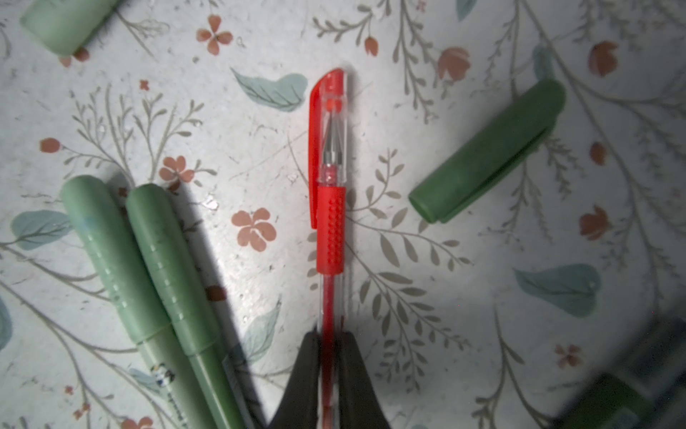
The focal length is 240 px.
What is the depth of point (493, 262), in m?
0.09
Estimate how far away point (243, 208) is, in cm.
9.3
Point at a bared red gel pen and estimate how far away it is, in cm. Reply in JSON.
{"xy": [327, 97], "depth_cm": 8.4}
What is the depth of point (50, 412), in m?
0.10
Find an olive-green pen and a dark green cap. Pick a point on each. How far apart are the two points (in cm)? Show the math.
Olive-green pen: at (163, 246), depth ≈ 8.2 cm
Dark green cap: at (498, 148), depth ≈ 7.9 cm
Difference across the image ≈ 11.7 cm
Depth difference = 8.2 - 7.9 = 0.3 cm
Straight-line distance = √(difference across the image² + depth difference²) = √(11.7² + 0.3²) = 11.7 cm
